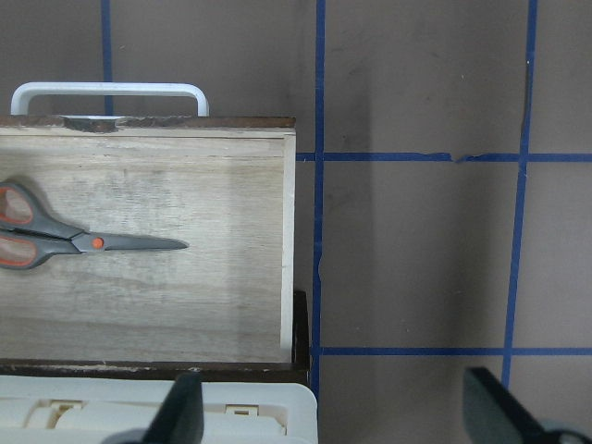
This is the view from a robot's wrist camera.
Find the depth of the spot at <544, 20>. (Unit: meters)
Somewhere near 0.481 meters.
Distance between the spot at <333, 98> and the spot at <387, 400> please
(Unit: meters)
Close to 0.379 meters.
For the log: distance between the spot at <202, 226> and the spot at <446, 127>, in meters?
I get 0.301 meters.
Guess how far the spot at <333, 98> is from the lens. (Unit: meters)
It's about 0.493 meters away.
